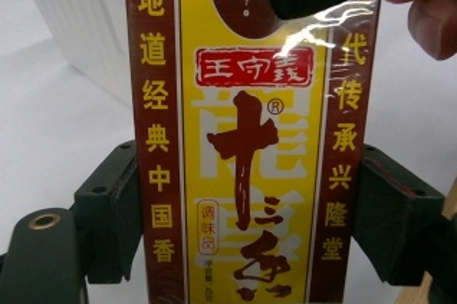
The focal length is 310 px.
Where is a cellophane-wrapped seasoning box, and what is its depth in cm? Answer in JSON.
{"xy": [250, 81], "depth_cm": 7.0}
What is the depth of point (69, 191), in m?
0.183
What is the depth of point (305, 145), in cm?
7.4
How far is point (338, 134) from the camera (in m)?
0.073
